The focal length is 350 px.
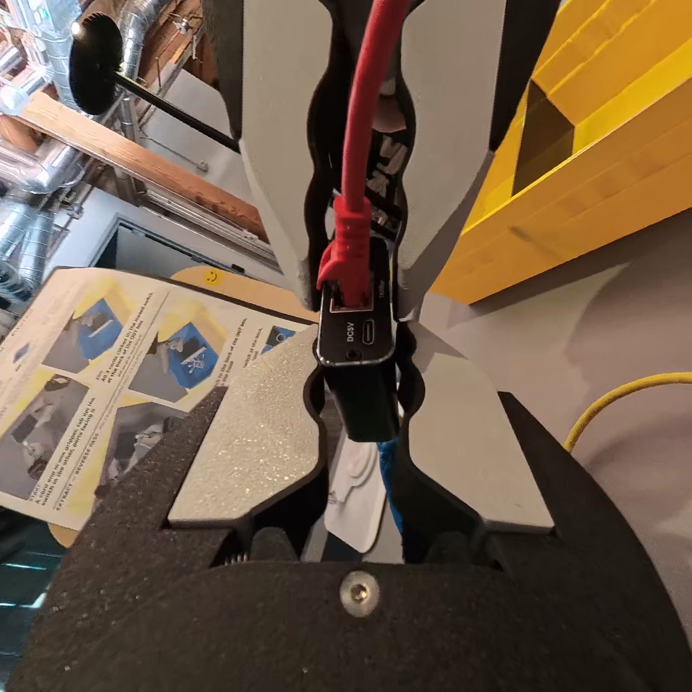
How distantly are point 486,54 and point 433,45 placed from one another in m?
0.01

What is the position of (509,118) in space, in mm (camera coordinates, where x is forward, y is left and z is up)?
(92, -44, 61)

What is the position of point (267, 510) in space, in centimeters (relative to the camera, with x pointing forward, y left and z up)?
(6.5, 1.4, -3.1)

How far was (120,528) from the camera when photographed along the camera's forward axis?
0.06 metres

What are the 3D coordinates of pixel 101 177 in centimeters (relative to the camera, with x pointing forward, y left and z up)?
(390.3, 260.7, 180.1)

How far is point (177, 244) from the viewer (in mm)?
4040

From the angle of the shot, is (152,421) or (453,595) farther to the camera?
(152,421)

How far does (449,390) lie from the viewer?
0.303 feet

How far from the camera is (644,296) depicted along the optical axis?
0.24 m

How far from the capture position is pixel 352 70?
0.11 m

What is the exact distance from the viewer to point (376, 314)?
0.333 ft

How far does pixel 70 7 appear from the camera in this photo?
7.862 feet

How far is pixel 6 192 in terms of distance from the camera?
3043mm

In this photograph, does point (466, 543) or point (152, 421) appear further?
point (152, 421)

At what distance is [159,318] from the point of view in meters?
0.44

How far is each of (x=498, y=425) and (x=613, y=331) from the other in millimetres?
244

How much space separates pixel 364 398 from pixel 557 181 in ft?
0.77

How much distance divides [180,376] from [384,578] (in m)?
0.42

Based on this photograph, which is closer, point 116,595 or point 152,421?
point 116,595

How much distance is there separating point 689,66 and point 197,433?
1.512 feet

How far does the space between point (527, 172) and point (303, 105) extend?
30.2cm
